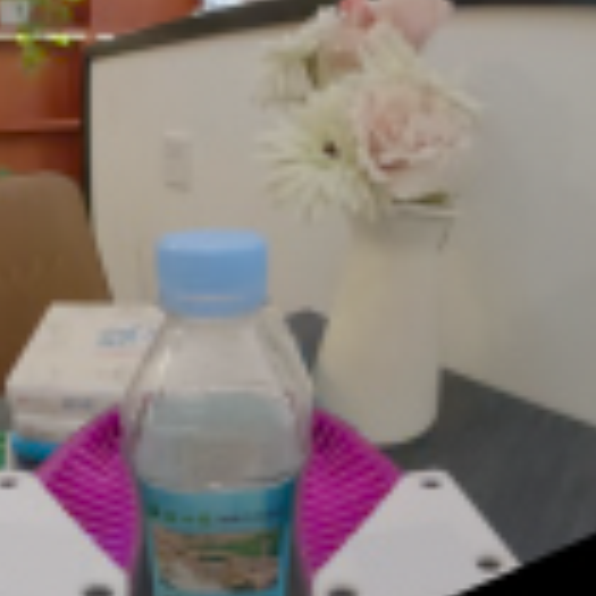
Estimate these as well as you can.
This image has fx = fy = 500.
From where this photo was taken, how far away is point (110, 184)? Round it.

I'd say 42 inches.

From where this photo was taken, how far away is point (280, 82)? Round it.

I'd say 15 inches.

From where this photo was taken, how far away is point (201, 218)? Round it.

I'd say 33 inches.

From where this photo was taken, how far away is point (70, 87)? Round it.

I'd say 79 inches.

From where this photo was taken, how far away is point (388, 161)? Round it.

I'd say 11 inches.

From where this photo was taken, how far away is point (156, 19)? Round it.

I'd say 84 inches.

